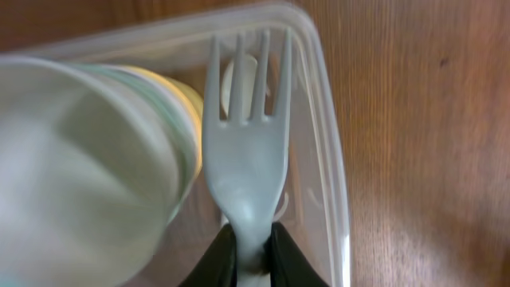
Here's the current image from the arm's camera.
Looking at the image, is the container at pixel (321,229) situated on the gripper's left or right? right
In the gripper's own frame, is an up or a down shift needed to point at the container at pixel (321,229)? down
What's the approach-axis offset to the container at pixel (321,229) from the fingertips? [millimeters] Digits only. 116
